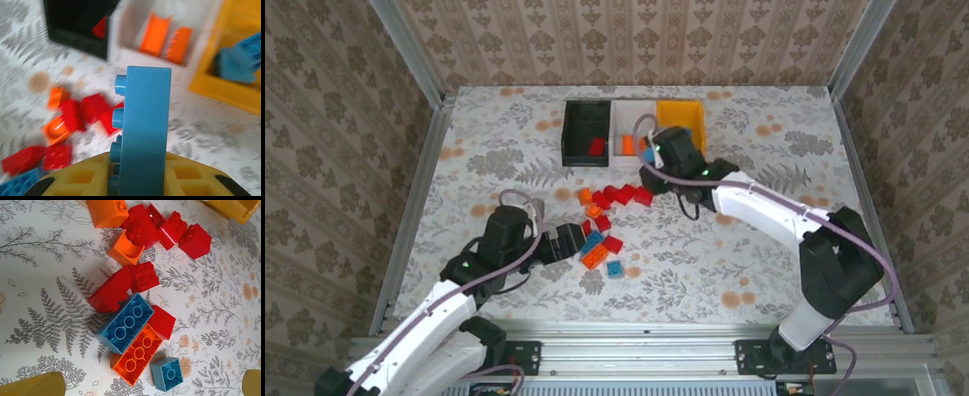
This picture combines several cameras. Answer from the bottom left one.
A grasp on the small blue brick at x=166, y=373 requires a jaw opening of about 3.7 cm.
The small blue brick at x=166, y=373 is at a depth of 21.9 cm.
